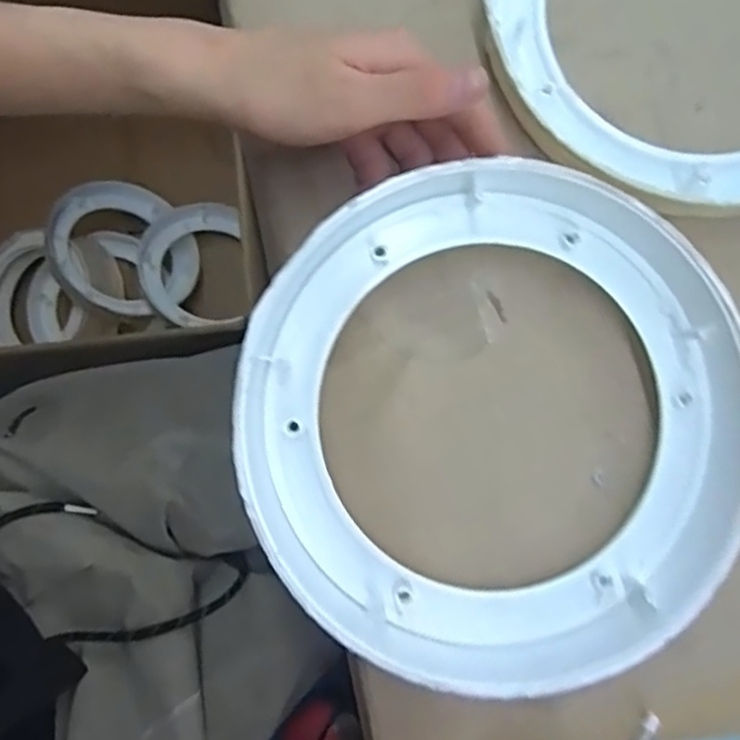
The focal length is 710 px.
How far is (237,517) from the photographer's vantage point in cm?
42.9

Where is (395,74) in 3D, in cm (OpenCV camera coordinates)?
(1.0, -12.1, 27.7)

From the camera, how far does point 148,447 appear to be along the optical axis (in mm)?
411

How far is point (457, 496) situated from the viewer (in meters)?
0.34

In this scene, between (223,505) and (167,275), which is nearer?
(223,505)

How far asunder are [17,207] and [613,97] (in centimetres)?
118.5

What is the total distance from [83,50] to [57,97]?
0.03 meters

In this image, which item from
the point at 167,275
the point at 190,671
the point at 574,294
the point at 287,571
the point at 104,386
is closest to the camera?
the point at 287,571

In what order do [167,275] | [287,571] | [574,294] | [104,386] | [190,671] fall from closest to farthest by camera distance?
[287,571]
[574,294]
[190,671]
[104,386]
[167,275]

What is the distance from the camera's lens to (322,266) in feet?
1.05

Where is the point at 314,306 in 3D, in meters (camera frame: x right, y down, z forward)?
(-0.025, -0.030, 0.318)

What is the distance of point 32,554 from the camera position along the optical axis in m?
0.42

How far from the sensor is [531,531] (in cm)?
33.7

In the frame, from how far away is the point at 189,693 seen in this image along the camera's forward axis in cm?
40.6

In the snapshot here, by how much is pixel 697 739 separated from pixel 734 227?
0.23m

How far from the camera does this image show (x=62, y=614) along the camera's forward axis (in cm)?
44.6

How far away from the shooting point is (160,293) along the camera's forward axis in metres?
1.04

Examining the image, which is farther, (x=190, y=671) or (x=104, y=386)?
(x=104, y=386)

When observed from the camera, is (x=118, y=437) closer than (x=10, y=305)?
Yes

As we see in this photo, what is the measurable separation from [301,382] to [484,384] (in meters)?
0.09

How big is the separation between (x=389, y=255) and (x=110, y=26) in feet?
0.50

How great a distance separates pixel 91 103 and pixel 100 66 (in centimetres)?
2.6

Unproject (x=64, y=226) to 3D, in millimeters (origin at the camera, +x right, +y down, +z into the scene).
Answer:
(-437, -210, 998)
